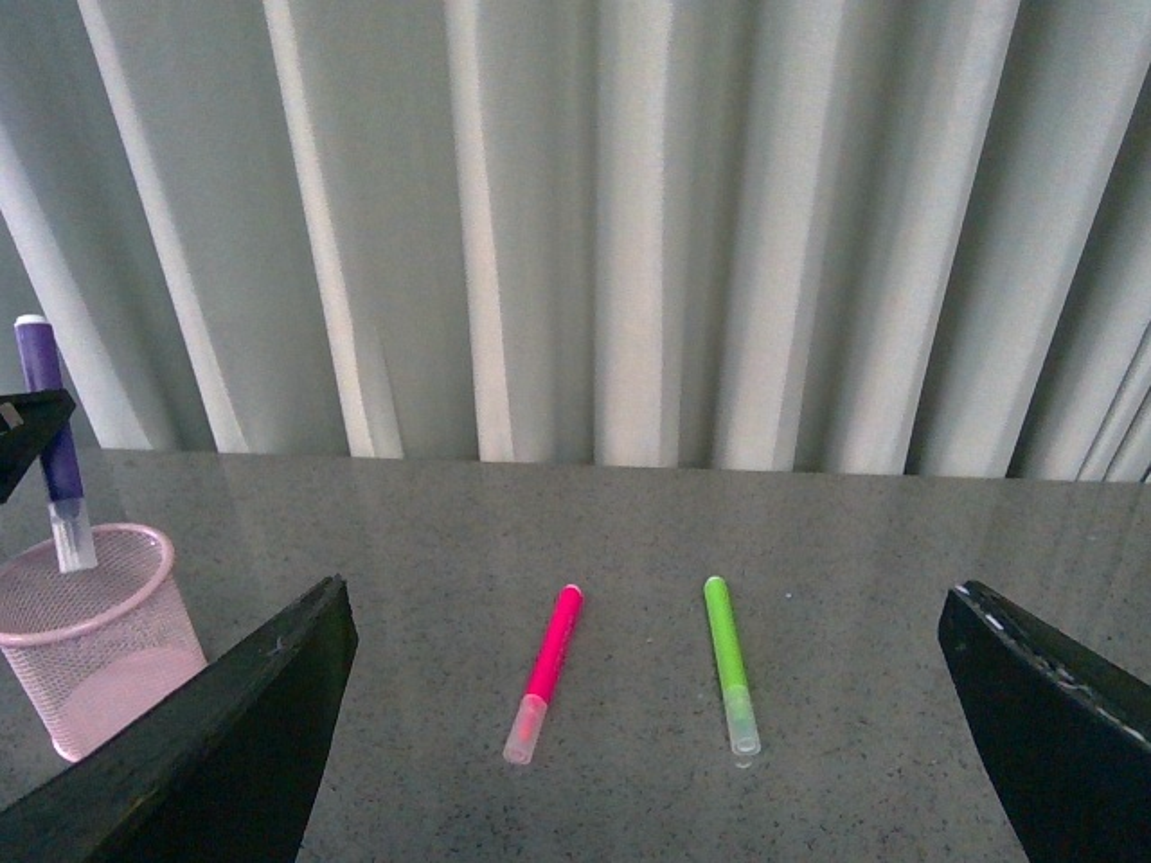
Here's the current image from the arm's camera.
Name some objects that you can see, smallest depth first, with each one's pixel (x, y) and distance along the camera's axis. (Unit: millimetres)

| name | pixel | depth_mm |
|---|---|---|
| pink mesh cup | [92, 651] | 333 |
| green marker | [743, 734] | 391 |
| pink marker | [526, 730] | 394 |
| white curtain | [840, 236] | 571 |

